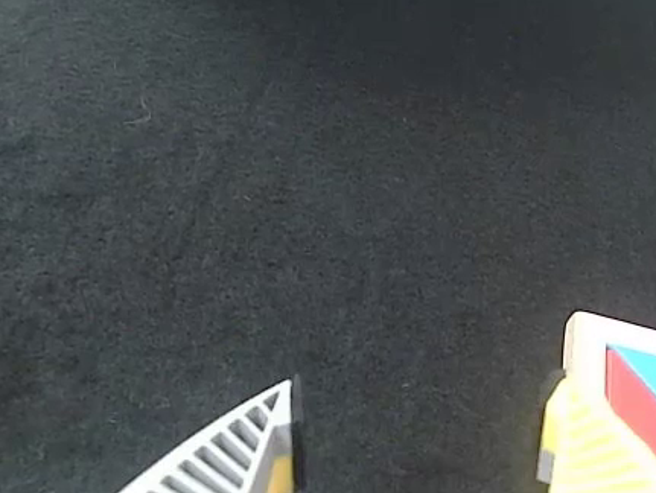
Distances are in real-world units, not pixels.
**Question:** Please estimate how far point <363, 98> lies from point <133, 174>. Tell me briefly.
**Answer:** 96 millimetres

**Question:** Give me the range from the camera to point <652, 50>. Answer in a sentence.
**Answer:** I'd estimate 324 millimetres.

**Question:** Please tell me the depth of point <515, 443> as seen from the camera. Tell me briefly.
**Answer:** Estimated at 198 millimetres.

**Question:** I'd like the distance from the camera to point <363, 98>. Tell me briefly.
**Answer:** Around 280 millimetres.

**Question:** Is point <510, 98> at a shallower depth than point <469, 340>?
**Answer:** No

